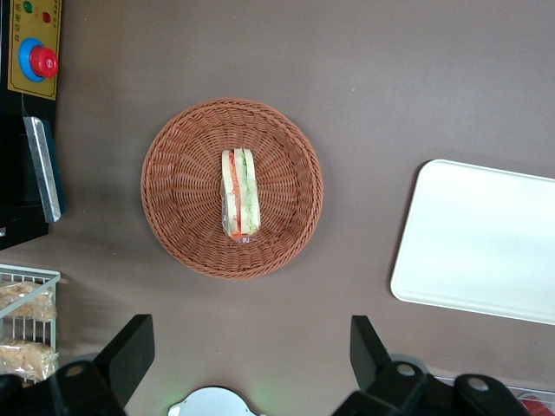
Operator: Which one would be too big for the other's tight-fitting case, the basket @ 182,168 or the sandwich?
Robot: the basket
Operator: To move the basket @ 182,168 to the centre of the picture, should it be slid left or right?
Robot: right
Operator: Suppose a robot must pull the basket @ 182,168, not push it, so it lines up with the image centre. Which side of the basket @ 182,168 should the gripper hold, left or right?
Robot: right
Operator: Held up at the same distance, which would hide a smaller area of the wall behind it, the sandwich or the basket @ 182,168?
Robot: the sandwich
